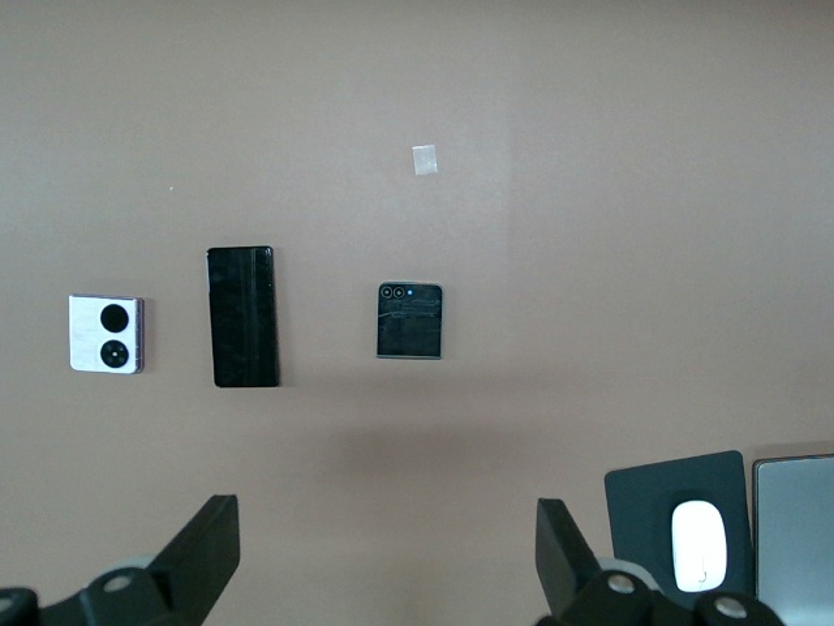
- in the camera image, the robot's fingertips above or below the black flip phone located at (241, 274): below
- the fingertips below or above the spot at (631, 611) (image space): above
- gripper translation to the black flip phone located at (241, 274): left by 18.8 cm, then up by 7.6 cm, then forward by 40.0 cm
